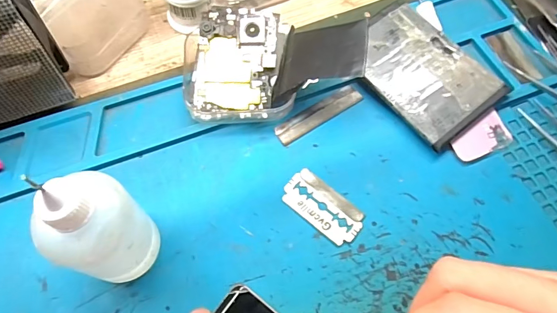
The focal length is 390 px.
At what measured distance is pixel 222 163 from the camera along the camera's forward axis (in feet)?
0.706

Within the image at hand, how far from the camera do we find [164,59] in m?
0.246

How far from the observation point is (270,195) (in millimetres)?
208

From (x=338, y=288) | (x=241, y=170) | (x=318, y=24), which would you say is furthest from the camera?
(x=318, y=24)

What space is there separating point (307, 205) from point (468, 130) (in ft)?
0.333

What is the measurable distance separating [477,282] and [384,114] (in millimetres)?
106

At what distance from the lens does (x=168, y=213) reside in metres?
0.202

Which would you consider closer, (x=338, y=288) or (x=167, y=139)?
(x=338, y=288)

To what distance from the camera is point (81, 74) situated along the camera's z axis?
0.234 meters

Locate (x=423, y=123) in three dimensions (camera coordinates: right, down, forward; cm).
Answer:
(8.0, -1.9, 22.1)

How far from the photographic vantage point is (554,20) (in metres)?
0.263

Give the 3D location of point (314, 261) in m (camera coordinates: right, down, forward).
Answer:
(0.017, 0.051, 0.197)

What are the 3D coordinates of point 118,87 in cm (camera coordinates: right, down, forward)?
(-9.9, -4.3, 23.2)

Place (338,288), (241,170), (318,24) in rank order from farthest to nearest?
(318,24) → (241,170) → (338,288)

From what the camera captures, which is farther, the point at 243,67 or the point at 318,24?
the point at 318,24

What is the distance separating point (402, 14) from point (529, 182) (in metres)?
0.122

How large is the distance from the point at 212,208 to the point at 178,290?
0.043 metres

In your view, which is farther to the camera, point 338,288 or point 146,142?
point 146,142

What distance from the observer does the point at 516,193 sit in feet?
0.713

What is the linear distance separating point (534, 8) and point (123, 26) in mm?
282

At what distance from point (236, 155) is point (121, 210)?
8.5cm

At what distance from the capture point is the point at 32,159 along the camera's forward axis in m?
0.203

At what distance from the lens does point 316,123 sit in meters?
0.227
